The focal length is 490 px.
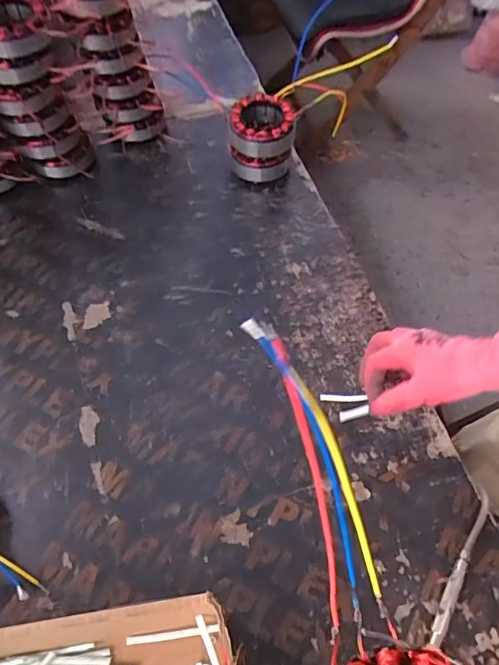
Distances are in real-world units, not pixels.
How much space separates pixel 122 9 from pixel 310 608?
69.7 centimetres

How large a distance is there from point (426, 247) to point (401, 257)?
7.9 cm

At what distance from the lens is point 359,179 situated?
154.6 cm

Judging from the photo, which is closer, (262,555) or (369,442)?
(262,555)

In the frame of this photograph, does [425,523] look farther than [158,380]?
No

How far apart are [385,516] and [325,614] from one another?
11.0 centimetres

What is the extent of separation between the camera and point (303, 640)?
388 mm

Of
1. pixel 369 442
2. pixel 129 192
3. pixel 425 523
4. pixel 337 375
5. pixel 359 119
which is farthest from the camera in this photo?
pixel 359 119

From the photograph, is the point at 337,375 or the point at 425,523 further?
the point at 337,375

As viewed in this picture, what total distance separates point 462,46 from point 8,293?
1806 mm

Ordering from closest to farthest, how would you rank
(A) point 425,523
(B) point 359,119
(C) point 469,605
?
(C) point 469,605 < (A) point 425,523 < (B) point 359,119

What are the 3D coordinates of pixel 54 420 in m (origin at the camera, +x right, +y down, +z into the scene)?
(-0.210, 0.098, 0.527)

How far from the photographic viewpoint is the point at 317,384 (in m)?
0.548

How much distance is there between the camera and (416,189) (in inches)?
60.74

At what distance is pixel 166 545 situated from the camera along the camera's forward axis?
44.1 cm

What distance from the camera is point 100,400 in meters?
0.541

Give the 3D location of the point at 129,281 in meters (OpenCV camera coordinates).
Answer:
(-0.148, -0.056, 0.638)

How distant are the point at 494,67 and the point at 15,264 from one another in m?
1.738

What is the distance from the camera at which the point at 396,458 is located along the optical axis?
0.490 meters

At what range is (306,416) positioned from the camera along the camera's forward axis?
328 mm

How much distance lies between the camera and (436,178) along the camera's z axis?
1.560 m

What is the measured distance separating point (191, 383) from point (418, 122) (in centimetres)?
141.9

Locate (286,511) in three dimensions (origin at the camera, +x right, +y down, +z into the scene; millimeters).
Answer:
(36, 177, 459)
